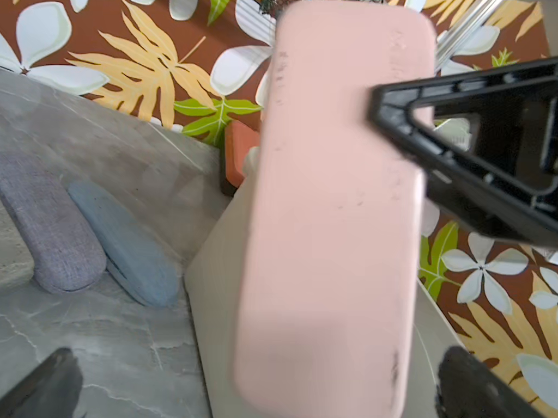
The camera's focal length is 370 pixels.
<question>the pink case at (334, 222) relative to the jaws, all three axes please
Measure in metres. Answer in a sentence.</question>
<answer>Go 0.030 metres to the right, 0.003 metres up and 0.056 metres forward.</answer>
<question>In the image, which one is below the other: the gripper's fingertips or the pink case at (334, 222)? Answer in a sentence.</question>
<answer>In the image, the gripper's fingertips are below the pink case at (334, 222).</answer>
